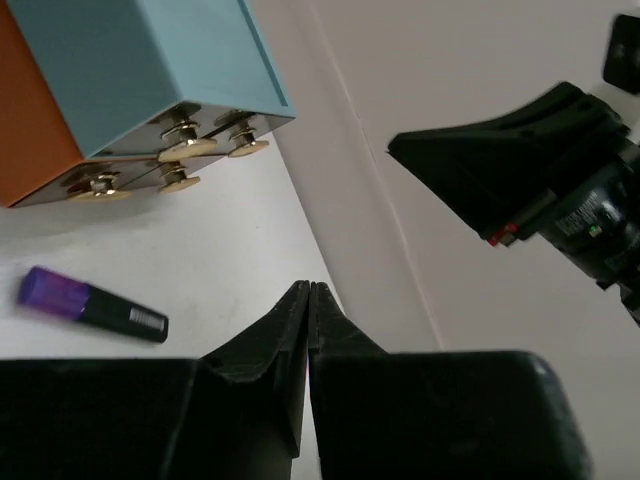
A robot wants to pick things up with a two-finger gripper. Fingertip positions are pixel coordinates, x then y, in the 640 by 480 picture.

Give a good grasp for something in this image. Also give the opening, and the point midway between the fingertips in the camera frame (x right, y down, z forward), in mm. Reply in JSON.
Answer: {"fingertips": [[95, 346], [106, 282]], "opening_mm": 46, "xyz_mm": [-149, 45, 262]}

